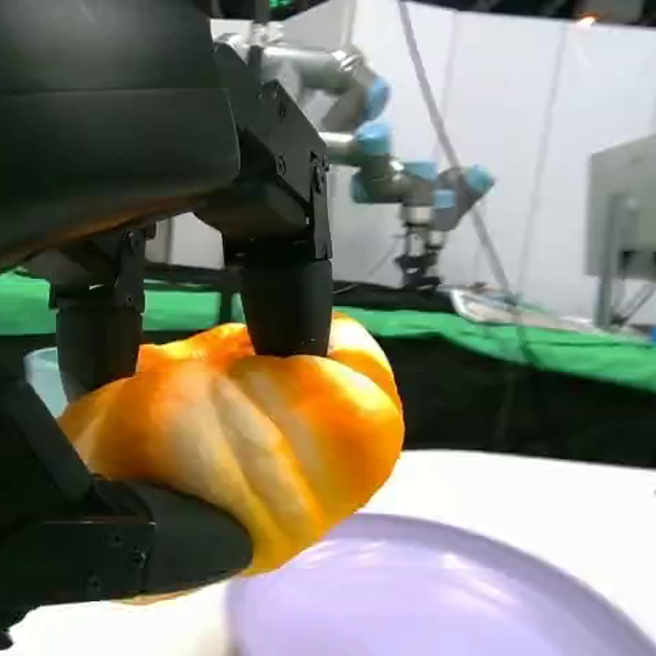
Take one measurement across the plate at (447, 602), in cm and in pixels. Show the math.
True span ~ 18.7 cm
Edge pixels: (230, 584), (585, 584)
Apparent span = 585 - 230 = 355 px
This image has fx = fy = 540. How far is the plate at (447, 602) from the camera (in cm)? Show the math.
Depth = focal length * true span / apparent span = 540 * 18.7 / 355 = 28.4 cm
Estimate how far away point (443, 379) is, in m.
0.80
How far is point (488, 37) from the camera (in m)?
1.90
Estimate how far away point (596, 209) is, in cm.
141.2
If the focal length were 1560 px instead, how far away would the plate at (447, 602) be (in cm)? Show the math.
Depth = focal length * true span / apparent span = 1560 * 18.7 / 355 = 82.2 cm
